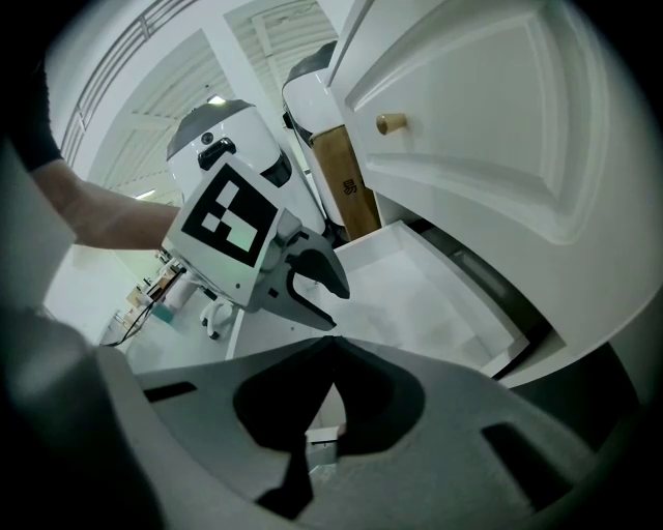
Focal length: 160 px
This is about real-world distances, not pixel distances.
> Calculate the distance from the spot at [294, 174] to the spot at [415, 157].
71.7 centimetres.
> What's the distance from my viewpoint to the spot at [322, 188]?
81.6 centimetres.
> Check whether the distance from the camera to the spot at [361, 249] is below 59 centimetres.
Yes.
> I want the one farther from the camera, the spot at [306, 150] or the spot at [415, 157].
The spot at [306, 150].
> Estimate the camera's range to the spot at [435, 127].
8.4 centimetres.
> How far away from the viewer does the spot at [391, 270] sit?
37.7 centimetres.
> Can you measure the spot at [306, 150] to the spot at [435, 127]?
80.0 centimetres.
